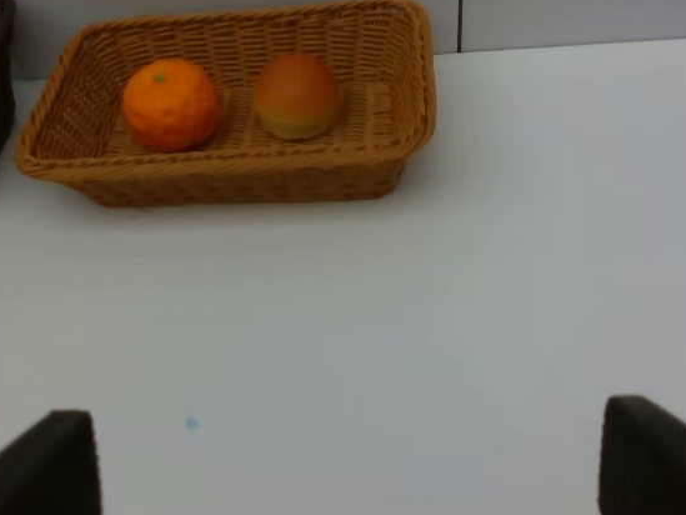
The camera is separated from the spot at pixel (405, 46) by 55.4 centimeters.
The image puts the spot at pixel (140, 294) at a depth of 46.8 centimeters.
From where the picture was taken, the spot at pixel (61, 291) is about 47.4 centimeters away.
